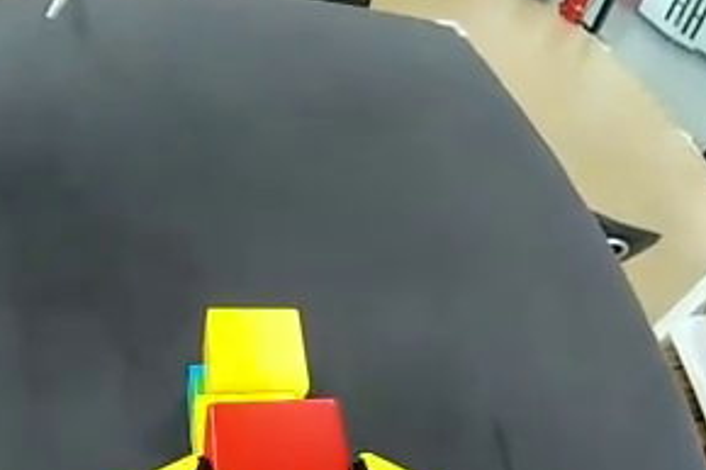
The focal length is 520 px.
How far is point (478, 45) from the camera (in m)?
2.561
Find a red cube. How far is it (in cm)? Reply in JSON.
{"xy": [276, 451], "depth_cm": 12.0}
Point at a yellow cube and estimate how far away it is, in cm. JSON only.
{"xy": [254, 351], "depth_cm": 15.6}
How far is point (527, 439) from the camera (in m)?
0.251
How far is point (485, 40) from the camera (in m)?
2.655
